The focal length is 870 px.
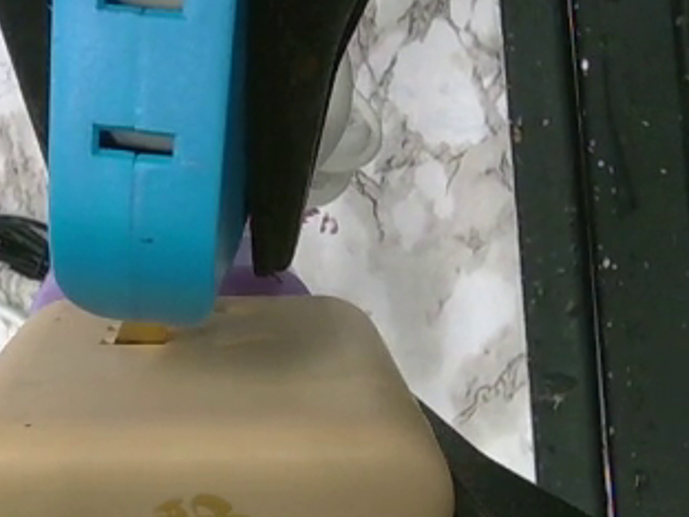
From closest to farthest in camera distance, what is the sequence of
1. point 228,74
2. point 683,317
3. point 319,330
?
point 228,74
point 319,330
point 683,317

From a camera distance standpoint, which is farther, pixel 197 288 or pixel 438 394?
pixel 438 394

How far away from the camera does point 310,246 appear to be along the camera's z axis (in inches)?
16.05

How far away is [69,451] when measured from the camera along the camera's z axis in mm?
82

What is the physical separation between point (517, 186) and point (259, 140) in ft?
1.061

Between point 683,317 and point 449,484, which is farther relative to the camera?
point 683,317

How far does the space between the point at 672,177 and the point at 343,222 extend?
0.145 metres

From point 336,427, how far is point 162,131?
0.034m

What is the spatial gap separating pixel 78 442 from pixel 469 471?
0.046 m

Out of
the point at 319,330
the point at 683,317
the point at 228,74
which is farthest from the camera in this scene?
the point at 683,317

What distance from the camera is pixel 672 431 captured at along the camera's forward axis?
0.398 m

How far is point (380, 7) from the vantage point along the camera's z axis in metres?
0.407

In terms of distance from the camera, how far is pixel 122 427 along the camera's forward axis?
0.085 meters

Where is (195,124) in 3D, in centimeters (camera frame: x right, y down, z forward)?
(-1.4, -1.2, 7.9)

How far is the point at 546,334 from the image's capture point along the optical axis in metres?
0.408

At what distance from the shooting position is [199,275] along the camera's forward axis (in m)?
0.084

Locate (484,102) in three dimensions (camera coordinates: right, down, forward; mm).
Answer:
(62, -70, 404)

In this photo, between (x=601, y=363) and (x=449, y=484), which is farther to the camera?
(x=601, y=363)

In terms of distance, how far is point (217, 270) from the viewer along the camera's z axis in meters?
0.087

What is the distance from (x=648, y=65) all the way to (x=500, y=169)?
0.254ft

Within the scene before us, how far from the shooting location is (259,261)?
0.385ft

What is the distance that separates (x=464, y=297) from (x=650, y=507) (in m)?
0.124

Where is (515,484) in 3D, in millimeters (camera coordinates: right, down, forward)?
(19, 26, 100)
